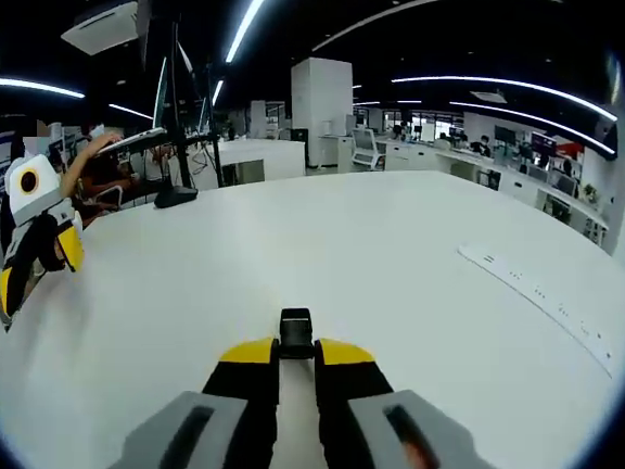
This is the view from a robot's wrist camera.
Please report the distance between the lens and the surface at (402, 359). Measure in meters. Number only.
0.12
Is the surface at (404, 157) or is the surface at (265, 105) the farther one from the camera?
surface at (265, 105)
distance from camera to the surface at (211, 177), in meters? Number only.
1.72
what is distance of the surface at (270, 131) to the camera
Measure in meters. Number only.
5.31
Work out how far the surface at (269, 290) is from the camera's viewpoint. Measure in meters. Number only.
0.19
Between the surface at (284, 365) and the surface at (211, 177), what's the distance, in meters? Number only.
1.88
